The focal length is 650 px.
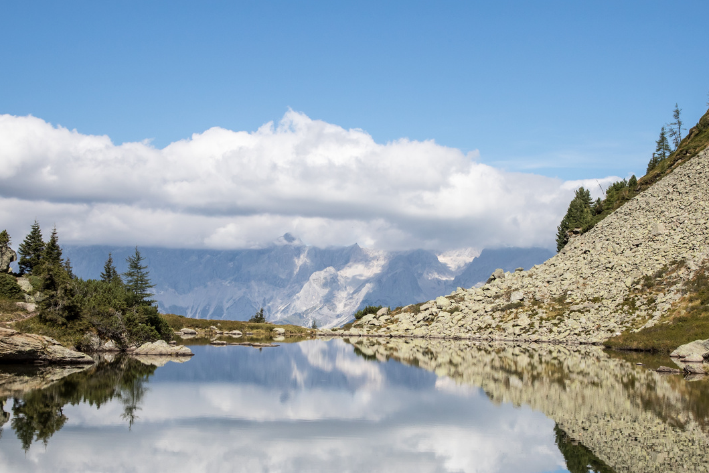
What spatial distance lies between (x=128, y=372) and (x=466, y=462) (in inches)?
1440

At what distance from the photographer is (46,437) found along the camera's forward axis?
83.9ft

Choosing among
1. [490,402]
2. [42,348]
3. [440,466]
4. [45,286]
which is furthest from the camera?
[45,286]

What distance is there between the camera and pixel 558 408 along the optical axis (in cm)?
3439

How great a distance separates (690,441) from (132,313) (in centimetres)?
6904

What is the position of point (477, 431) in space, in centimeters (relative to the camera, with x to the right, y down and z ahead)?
(561, 880, 2939)

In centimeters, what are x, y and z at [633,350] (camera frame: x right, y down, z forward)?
(3113, 1262, 7141)

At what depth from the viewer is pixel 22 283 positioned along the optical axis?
244 feet

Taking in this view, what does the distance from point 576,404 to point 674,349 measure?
34865mm

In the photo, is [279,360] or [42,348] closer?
[42,348]

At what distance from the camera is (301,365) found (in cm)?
6652

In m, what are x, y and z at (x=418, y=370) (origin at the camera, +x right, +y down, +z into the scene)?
(5.80, 11.96, 58.10)

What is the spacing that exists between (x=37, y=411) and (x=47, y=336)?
32.8 metres

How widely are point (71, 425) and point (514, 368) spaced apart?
3775 centimetres

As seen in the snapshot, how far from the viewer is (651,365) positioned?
55.5m

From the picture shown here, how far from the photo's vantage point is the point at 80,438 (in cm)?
2572

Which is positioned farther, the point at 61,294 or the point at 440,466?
the point at 61,294

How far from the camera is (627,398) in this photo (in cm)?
3630

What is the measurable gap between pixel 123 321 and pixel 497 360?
140ft

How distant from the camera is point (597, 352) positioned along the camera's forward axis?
71.6 m

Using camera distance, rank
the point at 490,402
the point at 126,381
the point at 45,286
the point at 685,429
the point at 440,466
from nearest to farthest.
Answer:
the point at 440,466 → the point at 685,429 → the point at 490,402 → the point at 126,381 → the point at 45,286

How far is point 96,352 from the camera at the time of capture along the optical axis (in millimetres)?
71458

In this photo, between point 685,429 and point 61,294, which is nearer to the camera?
point 685,429
